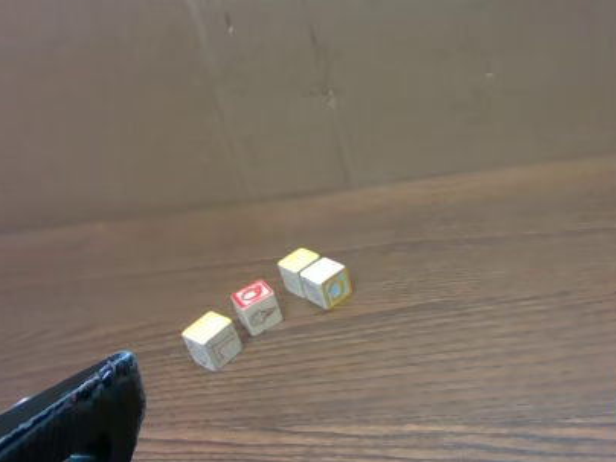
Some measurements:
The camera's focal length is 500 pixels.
Is the pale block seen at [255, 301] over 10 millimetres across? Answer: yes
where is the white block seen at [302, 256] relative to the pale block seen at [255, 301] in camera left/right, up/down, forward/back terms? In mm, please. A rough figure will do. Answer: 32 millimetres to the right; 31 millimetres up; 47 millimetres forward
